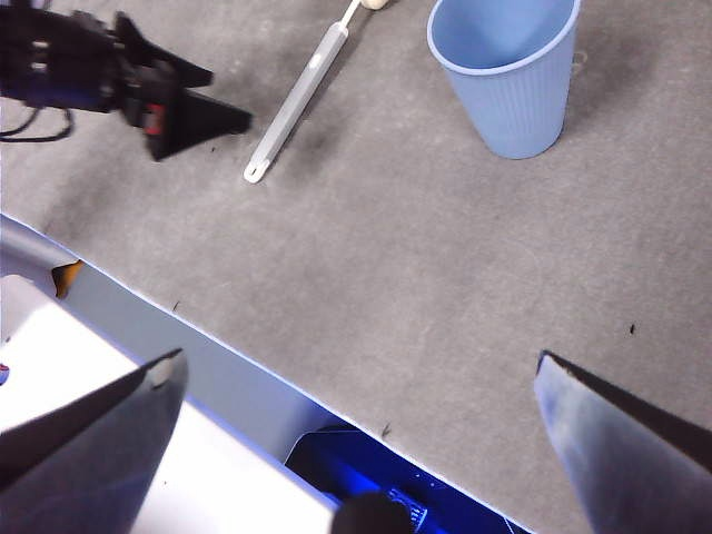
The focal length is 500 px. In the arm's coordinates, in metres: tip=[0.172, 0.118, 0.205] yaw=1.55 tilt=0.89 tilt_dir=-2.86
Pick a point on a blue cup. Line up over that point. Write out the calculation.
Blue cup: pixel (505, 50)
Going straight down, the gripper lands at: (475, 449)
Error right in the picture ≈ 0.052 m
Error up in the picture ≈ 0.250 m
Picture right, in the arm's axes = (cos(yaw), sin(yaw)) = (cos(1.55), sin(1.55)) = (0.021, 1.000)
Picture up, in the arm's axes = (-sin(yaw), cos(yaw)) = (-1.000, 0.021)
Move = error right * picture right + error up * picture up = 0.052 * (0.021, 1.000) + 0.250 * (-1.000, 0.021) = (-0.249, 0.057) m
Target = tip + move = (0.172, 0.118) + (-0.249, 0.057) = (-0.077, 0.175) m
Distance to move = sqrt((-0.249)^2 + 0.057^2) = 0.255 m
Lined up to begin with (within 0.02 m)? 0.255 >= 0.02, so no
